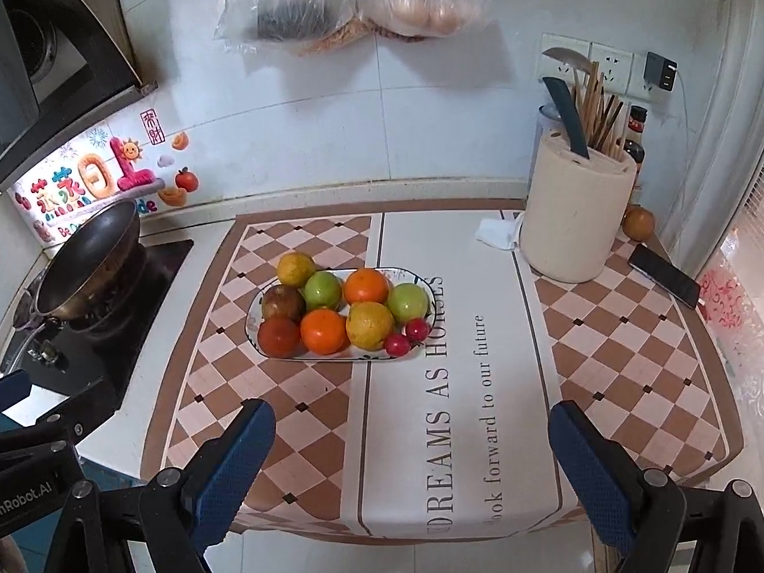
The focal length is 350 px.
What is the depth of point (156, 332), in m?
0.508
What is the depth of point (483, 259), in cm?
56.8
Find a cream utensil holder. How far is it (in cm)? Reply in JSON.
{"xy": [578, 214], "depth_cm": 43.1}
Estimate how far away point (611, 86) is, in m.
0.460
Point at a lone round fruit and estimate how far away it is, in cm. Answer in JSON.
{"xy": [639, 224], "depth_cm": 55.3}
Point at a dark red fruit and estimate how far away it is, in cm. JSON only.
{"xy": [279, 336], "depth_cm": 40.8}
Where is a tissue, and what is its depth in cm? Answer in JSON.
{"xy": [496, 234], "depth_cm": 59.2}
